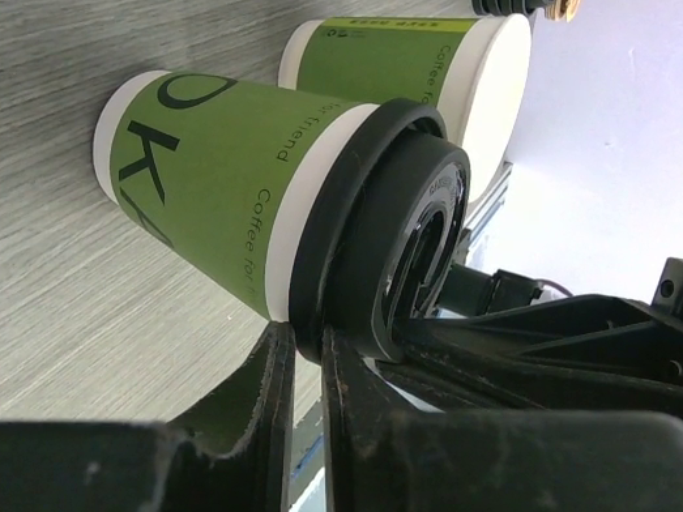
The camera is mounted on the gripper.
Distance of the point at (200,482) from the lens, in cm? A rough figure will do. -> 5cm
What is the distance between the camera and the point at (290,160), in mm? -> 138mm
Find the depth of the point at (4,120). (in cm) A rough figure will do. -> 16cm
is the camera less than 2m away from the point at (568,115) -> Yes
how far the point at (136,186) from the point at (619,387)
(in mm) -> 157mm
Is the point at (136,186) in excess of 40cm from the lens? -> No
